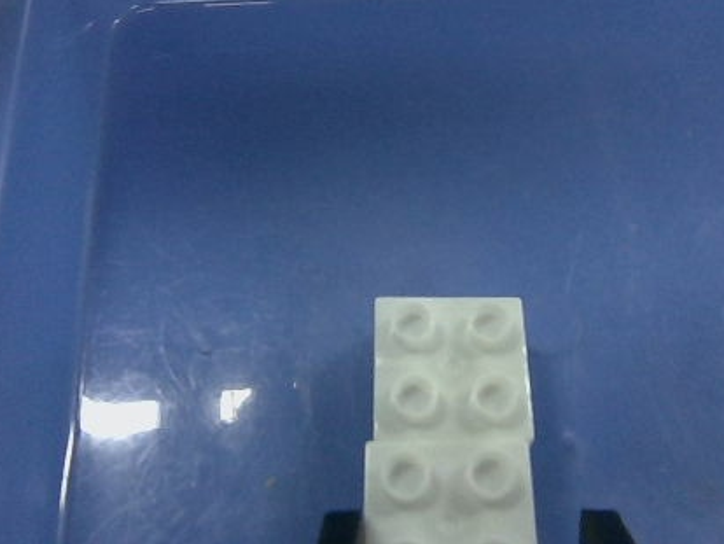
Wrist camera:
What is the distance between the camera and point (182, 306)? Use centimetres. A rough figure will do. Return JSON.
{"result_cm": 20}
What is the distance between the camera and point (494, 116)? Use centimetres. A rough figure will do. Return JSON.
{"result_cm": 22}
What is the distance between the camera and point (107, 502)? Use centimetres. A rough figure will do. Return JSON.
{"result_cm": 18}
